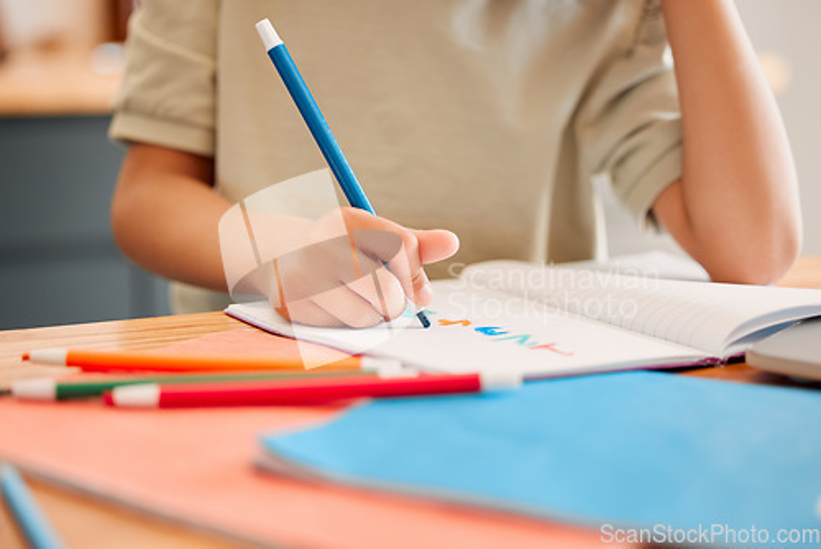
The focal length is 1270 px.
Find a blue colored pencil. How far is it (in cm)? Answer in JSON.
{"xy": [316, 122], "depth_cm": 64.9}
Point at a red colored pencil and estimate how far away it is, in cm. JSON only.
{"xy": [306, 392], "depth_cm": 47.8}
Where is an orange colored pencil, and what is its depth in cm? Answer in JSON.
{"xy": [191, 362], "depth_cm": 53.1}
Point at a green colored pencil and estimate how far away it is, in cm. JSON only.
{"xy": [100, 387], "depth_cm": 48.7}
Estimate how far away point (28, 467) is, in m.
0.43
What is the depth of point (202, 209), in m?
0.84
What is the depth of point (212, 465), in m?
0.43
